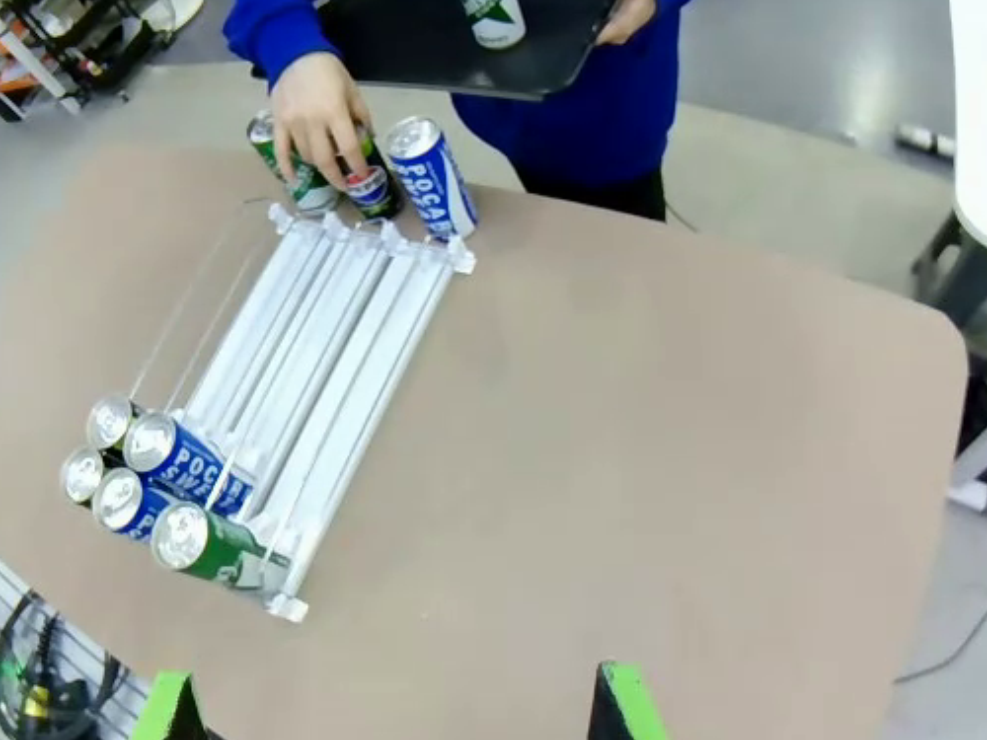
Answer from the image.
**Question:** Which of the rack at pixel (x=291, y=391) and the can at pixel (x=419, y=152) is the camera farther from?
**Answer:** the rack

**Question:** How much is the width of the can at pixel (x=419, y=152)?
**Answer:** 5.0 cm

